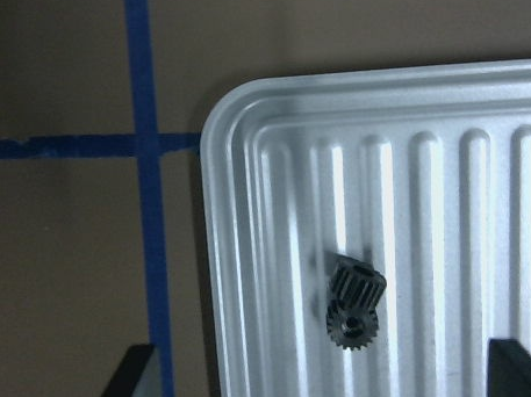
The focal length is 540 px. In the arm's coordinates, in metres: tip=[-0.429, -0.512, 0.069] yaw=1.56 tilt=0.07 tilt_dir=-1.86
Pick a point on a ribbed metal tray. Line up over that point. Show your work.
Ribbed metal tray: pixel (485, 182)
Going straight down, the gripper lands at: (319, 278)
Gap right in the image ≈ 0.068 m
Gap up in the image ≈ 0.041 m
Image right, in the arm's axes = (cos(yaw), sin(yaw)) = (cos(1.56), sin(1.56)) = (0.011, 1.000)
Image up, in the arm's axes = (-sin(yaw), cos(yaw)) = (-1.000, 0.011)
Move = gap right × image right + gap up × image up = 0.068 × (0.011, 1.000) + 0.041 × (-1.000, 0.011) = (-0.040, 0.068) m
New position = tip + move = (-0.429, -0.512) + (-0.040, 0.068) = (-0.469, -0.444) m
Length of the move = √((-0.040)² + 0.068²) = 0.079 m
Lined up before moving (within 0.02 m)? 0.079 ≥ 0.02, so no
